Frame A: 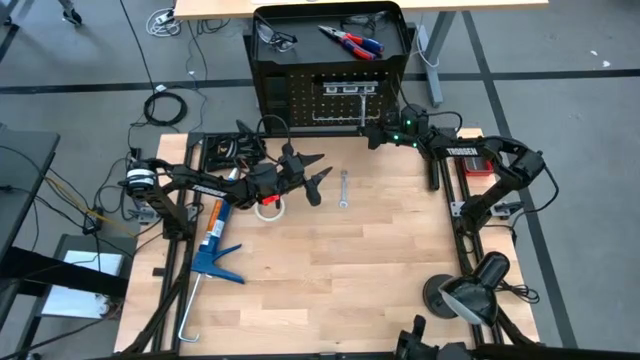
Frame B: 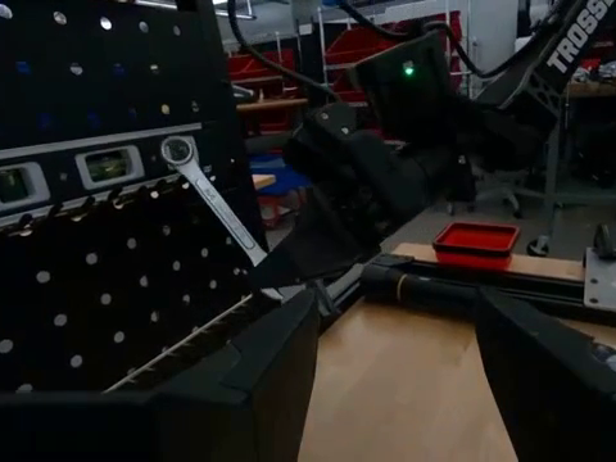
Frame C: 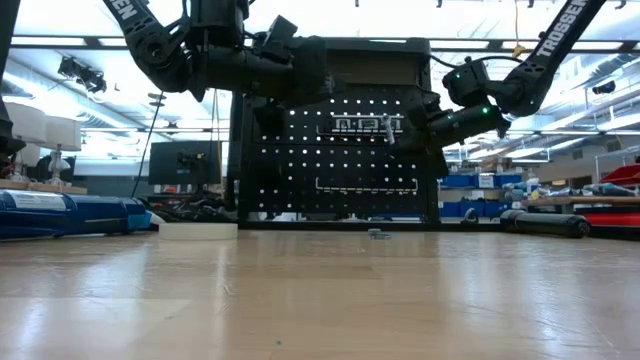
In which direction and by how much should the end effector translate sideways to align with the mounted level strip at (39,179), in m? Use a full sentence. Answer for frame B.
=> To line the gripper up with the mounted level strip at (39,179), it needs to move 0.202 m left.
